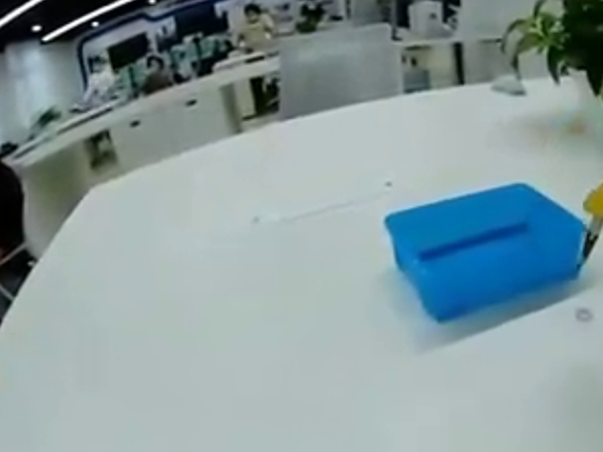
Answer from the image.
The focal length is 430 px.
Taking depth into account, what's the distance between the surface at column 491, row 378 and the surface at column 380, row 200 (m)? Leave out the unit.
0.335
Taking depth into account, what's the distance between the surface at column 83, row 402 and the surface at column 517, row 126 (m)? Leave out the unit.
0.837
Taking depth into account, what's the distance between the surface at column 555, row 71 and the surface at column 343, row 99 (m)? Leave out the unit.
0.937
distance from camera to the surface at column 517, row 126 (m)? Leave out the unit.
0.746
